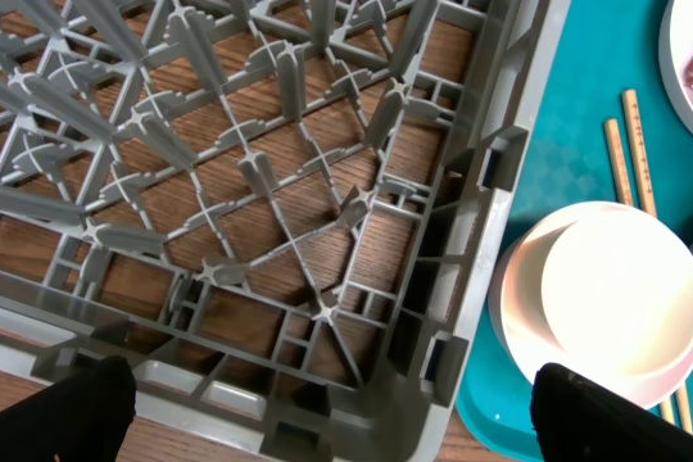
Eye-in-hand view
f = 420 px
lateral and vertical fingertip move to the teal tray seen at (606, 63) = right: 19.2cm, up: 5.1cm
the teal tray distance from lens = 29.1cm
